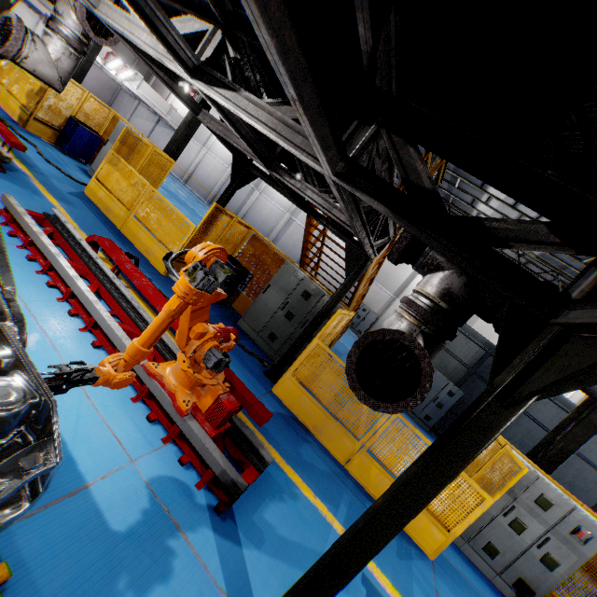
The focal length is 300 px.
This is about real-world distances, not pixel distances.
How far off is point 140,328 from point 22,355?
109 inches

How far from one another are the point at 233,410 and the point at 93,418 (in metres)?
1.46

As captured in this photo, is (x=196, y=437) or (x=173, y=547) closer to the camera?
(x=173, y=547)

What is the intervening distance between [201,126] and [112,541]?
35.2m

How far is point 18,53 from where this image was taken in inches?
161

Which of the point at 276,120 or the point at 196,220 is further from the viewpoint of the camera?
the point at 196,220

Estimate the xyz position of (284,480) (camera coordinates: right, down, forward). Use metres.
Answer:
(-0.21, 2.63, 4.30)

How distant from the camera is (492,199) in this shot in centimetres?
1252

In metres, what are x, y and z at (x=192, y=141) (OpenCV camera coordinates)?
(-10.91, -16.19, 30.75)

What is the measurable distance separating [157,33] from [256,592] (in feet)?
17.2

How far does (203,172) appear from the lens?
2997 cm

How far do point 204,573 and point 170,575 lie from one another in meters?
0.33

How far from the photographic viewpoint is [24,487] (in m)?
1.68

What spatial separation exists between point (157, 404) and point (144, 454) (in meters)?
0.65

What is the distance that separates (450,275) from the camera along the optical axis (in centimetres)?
234

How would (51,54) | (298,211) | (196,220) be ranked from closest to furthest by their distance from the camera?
(51,54) < (196,220) < (298,211)

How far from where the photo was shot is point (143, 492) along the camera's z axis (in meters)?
2.86

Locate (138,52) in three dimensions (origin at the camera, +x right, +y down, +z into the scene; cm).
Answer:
(-236, -363, 441)

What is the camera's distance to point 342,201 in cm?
315

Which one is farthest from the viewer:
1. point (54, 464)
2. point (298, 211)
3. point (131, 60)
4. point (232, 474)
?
point (131, 60)

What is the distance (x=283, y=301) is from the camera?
7750 millimetres

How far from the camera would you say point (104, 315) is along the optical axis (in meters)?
4.02

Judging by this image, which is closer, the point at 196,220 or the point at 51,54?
the point at 51,54
